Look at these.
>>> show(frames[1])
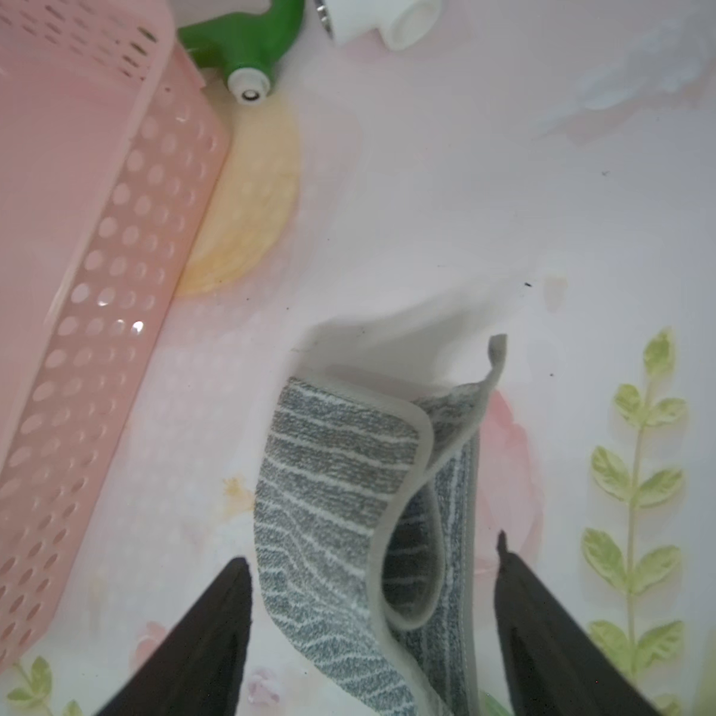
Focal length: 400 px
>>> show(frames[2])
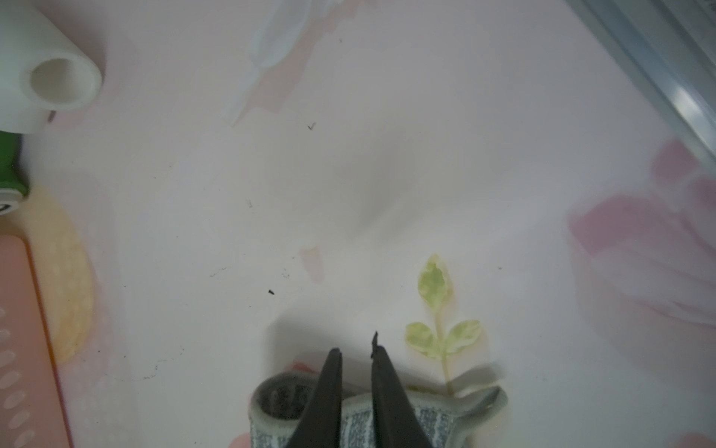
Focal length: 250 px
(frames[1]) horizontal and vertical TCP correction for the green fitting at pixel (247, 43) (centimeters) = 7.0 to the left, 13.2 up
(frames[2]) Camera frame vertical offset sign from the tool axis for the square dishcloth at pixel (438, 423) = down
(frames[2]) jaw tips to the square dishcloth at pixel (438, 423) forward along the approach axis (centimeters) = 1.4
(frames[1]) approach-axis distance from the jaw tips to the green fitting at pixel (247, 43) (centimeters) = 20.9
